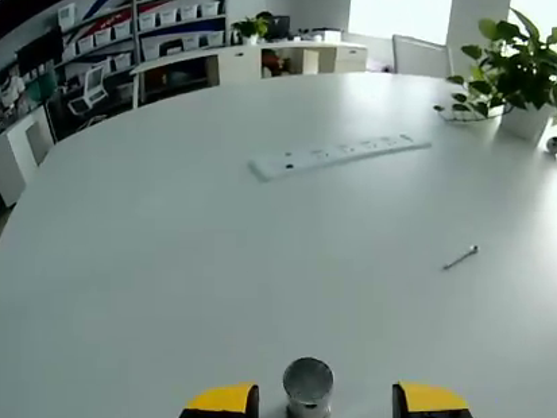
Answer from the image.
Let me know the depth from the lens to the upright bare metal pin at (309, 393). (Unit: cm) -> 8.9
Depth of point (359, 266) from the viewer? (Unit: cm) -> 22.0
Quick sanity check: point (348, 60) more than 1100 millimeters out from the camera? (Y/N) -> Y
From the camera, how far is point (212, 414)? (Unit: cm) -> 7.5
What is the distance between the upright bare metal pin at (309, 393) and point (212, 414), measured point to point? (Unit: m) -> 0.037
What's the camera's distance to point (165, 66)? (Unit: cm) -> 393.3
